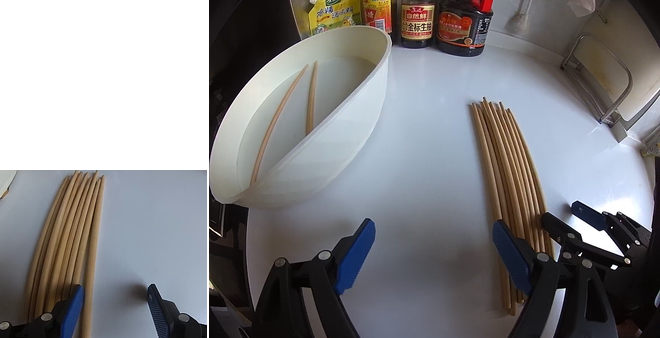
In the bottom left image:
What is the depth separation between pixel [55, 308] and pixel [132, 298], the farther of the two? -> 3.2 cm
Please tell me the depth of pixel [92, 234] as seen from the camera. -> 14.8 cm
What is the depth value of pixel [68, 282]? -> 13.0 cm
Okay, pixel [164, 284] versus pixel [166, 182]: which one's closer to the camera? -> Pixel [164, 284]
